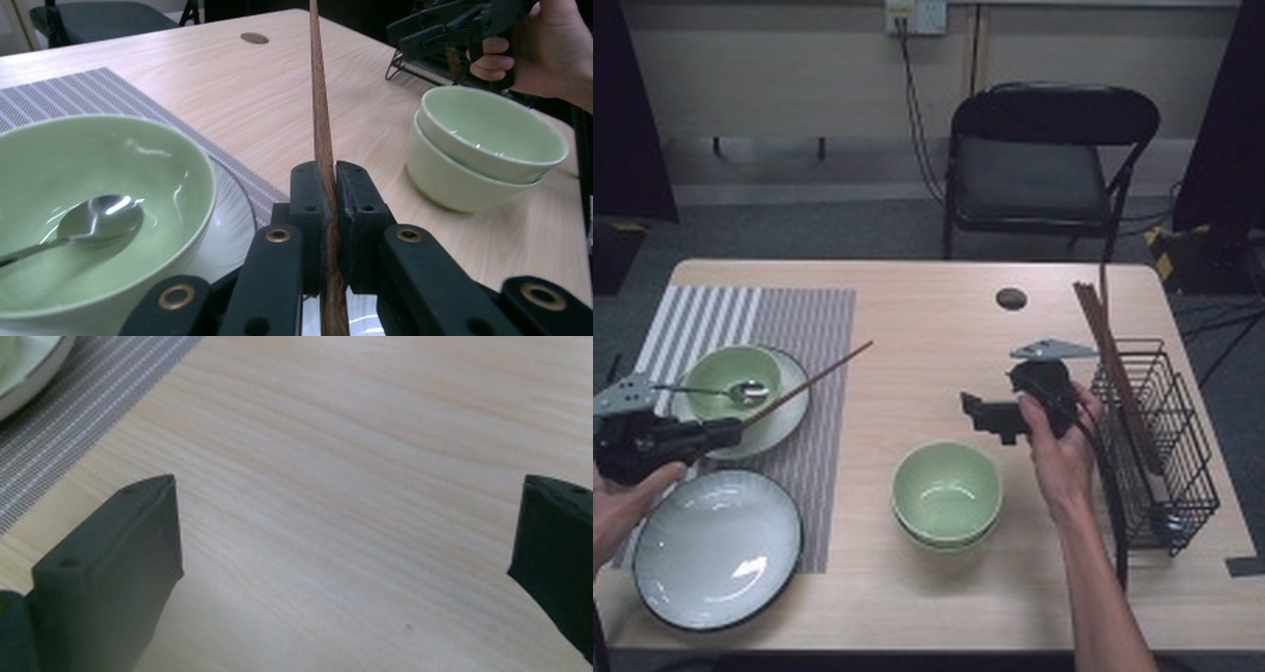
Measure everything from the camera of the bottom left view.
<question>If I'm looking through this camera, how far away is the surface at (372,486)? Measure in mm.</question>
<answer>220</answer>
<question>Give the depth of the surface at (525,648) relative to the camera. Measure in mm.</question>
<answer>172</answer>
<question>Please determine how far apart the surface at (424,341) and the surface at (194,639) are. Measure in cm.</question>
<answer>21</answer>
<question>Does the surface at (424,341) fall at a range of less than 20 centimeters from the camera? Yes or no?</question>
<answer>no</answer>
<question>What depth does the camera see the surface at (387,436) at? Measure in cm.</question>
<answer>24</answer>
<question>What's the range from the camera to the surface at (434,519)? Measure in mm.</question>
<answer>206</answer>
